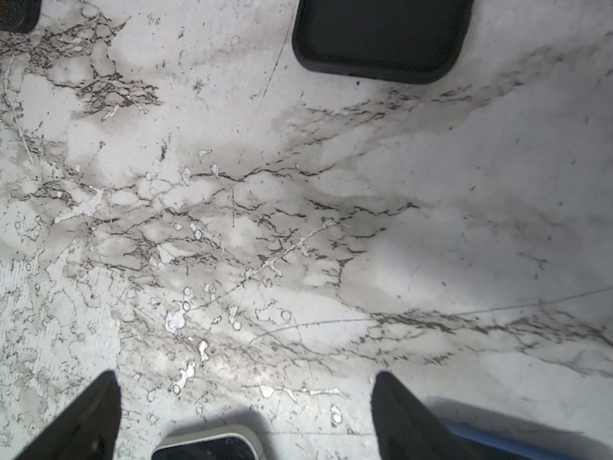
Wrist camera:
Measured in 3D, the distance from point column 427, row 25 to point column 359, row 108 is 4.1 centimetres.
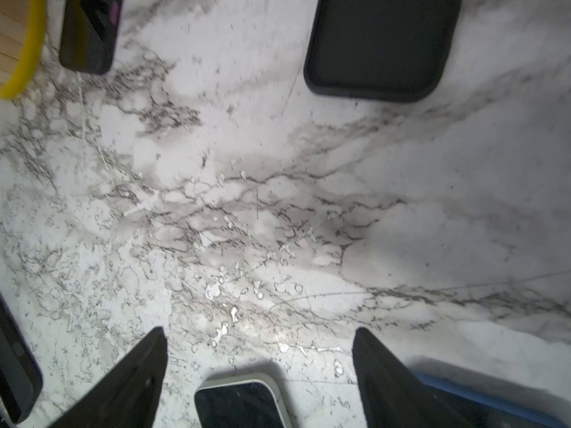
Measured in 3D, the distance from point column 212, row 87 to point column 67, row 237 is 21.9 centimetres.
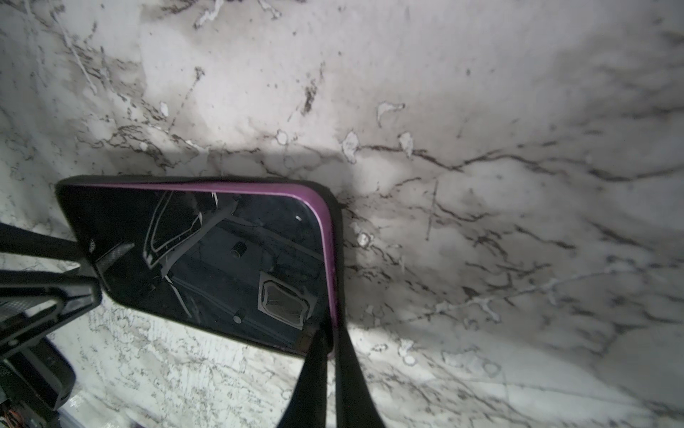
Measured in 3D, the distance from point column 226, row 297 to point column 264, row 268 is 2.8 centimetres.
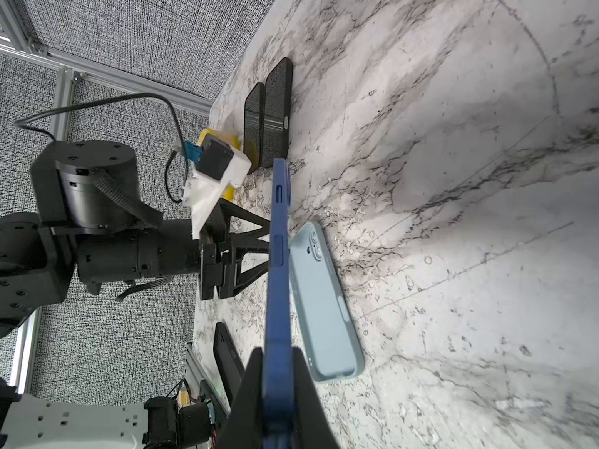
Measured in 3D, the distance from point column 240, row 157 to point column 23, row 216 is 20.4 centimetres.
